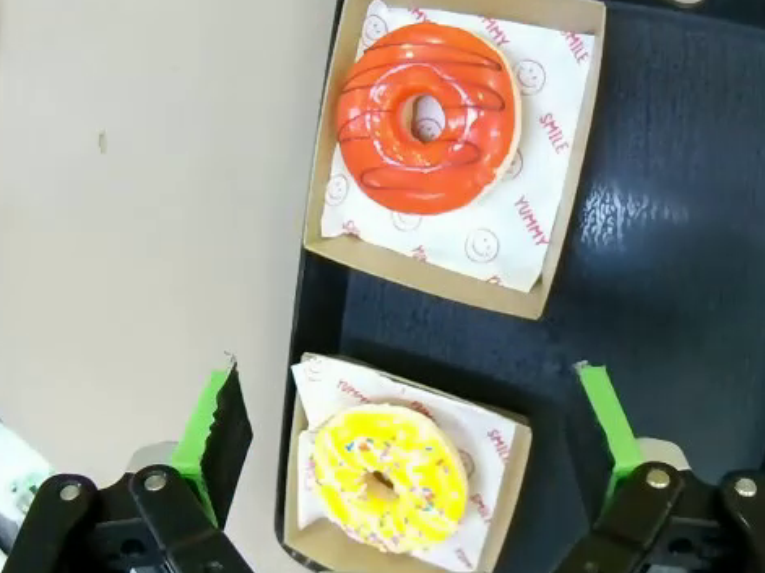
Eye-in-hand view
Can you estimate how wide the glossy red donut near <410, 174> actually is? (Unit: centimetres) Roughly is fine. -> Around 8 centimeters.
What's the 3D distance the yellow sprinkled donut near <390, 473> to the black tray near <734, 197>? (Unit: centimetres) Roughly is fine. -> Around 21 centimeters.
Check which of the black tray near <734, 197> and the yellow sprinkled donut near <390, 473> is farther from the camera. -> The yellow sprinkled donut.
Need depth of the glossy red donut near <410, 174> from the camera. (Unit: centimetres) Roughly is fine. -> Around 24 centimeters.
